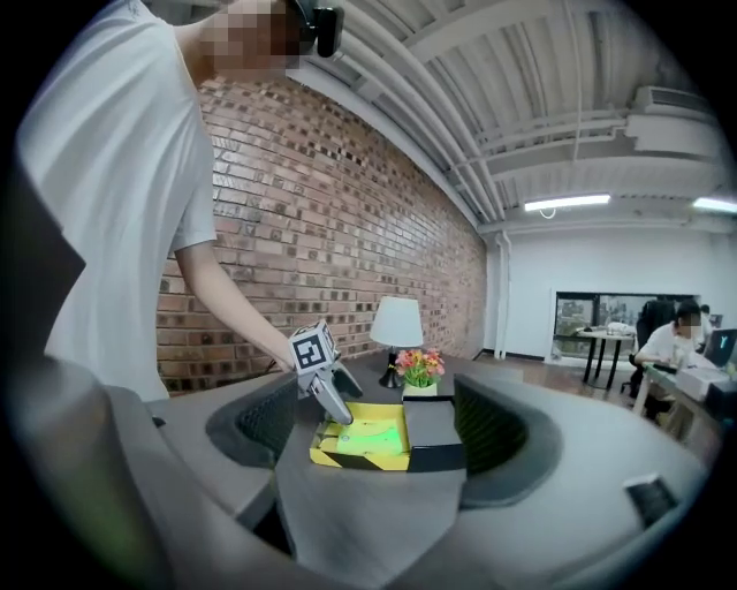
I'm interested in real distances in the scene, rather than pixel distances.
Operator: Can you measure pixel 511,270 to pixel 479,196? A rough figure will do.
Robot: I'd say 169 cm.
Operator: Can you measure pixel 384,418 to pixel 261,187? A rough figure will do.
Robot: I'd say 96 cm.
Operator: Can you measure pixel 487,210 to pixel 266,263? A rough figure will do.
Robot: I'd say 300 cm.
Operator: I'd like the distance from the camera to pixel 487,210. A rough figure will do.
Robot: The depth is 225 cm.
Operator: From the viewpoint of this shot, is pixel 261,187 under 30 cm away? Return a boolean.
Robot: False
